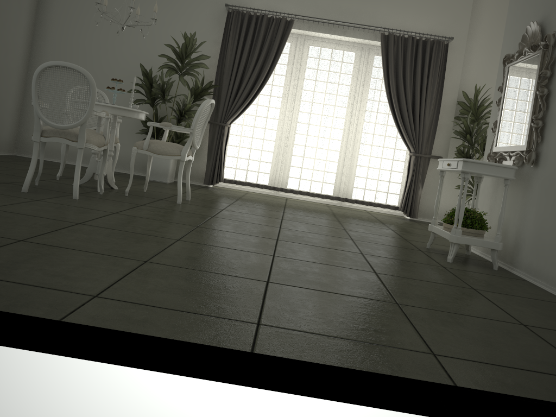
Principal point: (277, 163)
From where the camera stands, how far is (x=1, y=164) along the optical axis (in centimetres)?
565

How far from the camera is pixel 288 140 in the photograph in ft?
23.0

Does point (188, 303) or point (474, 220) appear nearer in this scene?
point (188, 303)

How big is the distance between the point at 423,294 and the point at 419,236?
2655 mm

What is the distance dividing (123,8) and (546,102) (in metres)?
5.92

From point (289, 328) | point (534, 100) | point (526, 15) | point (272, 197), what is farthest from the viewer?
point (272, 197)

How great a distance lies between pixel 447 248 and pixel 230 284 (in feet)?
9.56

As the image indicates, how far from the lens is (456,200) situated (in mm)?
7311

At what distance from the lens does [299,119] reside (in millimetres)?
7003

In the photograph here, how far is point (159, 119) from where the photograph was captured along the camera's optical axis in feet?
22.3

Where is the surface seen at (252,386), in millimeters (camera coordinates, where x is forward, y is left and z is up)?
(1428, 77, -666)

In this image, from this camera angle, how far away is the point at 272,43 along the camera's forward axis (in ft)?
22.7

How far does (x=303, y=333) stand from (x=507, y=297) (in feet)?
5.40

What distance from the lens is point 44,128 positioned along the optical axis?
391 cm

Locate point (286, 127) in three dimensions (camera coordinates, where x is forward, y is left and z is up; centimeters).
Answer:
(706, -12, 52)

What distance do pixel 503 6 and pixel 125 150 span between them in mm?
6105

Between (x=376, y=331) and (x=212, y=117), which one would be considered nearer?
(x=376, y=331)

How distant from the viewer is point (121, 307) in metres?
1.63

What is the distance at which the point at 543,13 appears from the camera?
388 cm

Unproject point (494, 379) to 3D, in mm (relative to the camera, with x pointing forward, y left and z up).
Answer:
(1516, -686, -685)

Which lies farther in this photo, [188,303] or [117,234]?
[117,234]

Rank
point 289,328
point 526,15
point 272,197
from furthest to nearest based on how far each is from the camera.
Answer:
point 272,197 → point 526,15 → point 289,328

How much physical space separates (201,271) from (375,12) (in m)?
5.78
